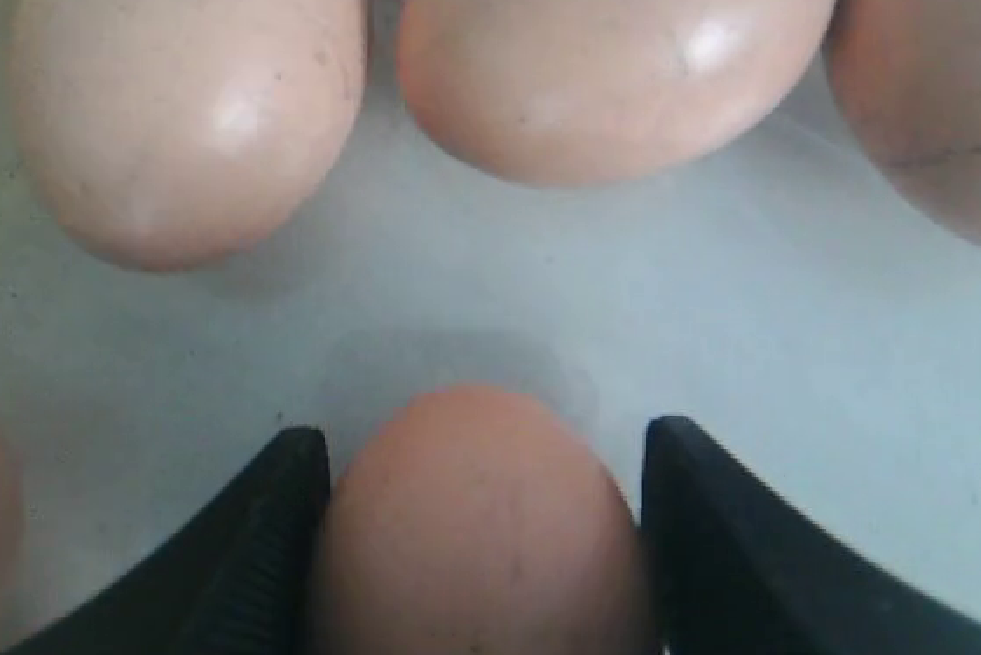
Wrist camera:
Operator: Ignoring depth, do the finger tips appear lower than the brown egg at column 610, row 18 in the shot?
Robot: Yes.
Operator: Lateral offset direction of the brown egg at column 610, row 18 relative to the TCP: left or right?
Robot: Confirmed: right.
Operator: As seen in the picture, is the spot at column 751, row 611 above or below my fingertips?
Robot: In the picture, the spot at column 751, row 611 is below the fingertips.
